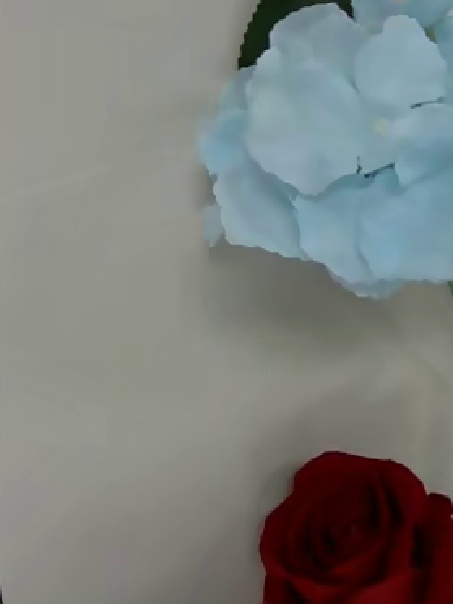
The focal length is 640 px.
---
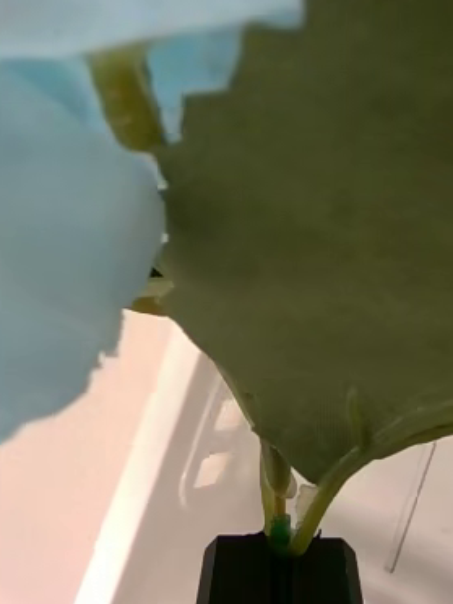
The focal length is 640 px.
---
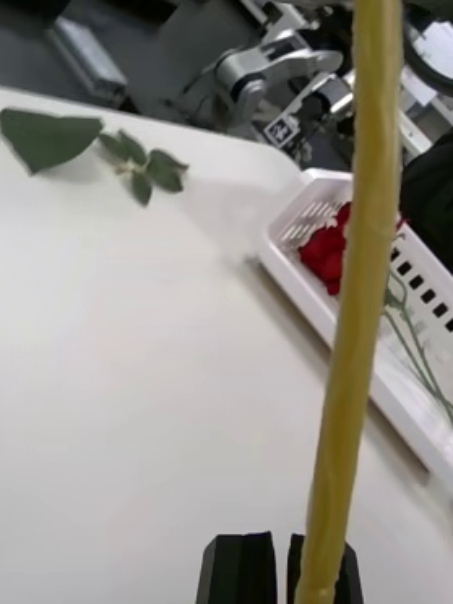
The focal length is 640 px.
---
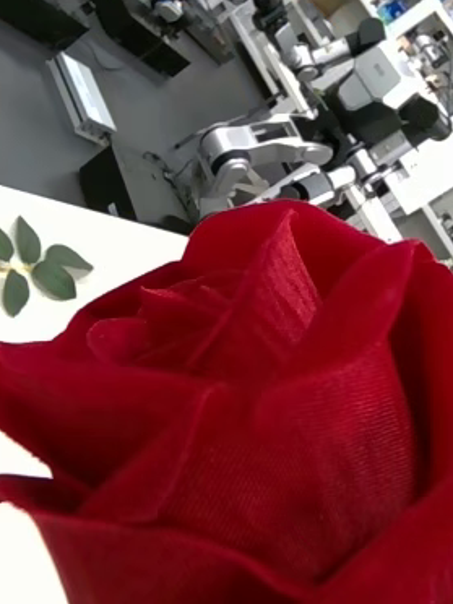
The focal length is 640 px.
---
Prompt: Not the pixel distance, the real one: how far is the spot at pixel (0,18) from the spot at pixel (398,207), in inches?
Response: 79.5

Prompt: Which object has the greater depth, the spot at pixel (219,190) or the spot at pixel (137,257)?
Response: spot at pixel (219,190)

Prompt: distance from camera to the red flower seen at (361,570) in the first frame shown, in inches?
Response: 9.2

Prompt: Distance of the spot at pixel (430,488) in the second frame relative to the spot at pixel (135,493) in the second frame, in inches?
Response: 5.6

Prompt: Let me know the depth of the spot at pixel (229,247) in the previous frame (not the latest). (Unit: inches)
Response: 27.7

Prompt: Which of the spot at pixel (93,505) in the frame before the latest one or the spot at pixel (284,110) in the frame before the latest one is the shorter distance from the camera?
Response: spot at pixel (93,505) in the frame before the latest one

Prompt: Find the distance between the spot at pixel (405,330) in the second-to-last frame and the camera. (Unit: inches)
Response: 34.1

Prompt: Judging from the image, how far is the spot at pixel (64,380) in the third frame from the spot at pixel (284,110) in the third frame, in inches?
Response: 79.8

